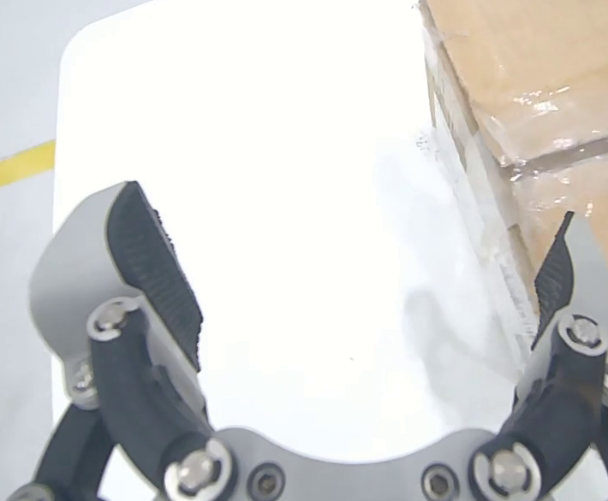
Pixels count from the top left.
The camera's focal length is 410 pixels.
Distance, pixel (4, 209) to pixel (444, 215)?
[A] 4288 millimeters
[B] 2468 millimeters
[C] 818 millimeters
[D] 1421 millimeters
[D]
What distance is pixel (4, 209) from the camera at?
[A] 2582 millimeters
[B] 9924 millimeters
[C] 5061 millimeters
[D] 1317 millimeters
[D]
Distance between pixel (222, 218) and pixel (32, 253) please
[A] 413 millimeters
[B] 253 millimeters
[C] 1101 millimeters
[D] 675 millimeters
[C]
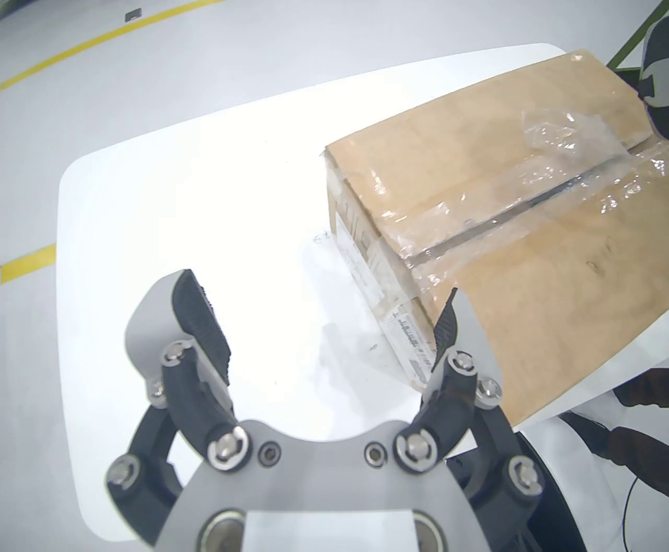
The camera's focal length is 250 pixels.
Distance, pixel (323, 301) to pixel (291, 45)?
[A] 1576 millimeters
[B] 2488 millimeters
[A]
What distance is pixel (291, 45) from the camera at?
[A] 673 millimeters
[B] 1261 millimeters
[B]
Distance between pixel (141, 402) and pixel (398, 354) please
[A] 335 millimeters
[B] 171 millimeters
[A]
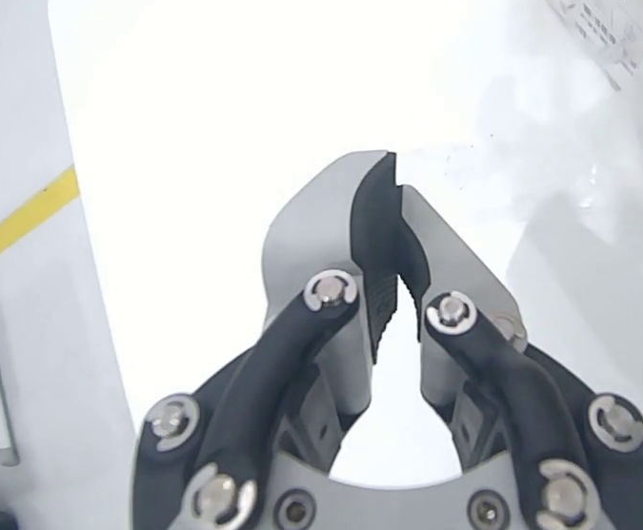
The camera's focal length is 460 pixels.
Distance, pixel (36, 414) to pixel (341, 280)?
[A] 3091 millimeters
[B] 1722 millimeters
[B]
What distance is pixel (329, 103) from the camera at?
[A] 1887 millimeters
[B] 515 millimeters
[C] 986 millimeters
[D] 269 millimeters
[D]
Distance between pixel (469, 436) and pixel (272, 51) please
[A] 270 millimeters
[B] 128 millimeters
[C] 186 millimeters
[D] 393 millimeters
[A]
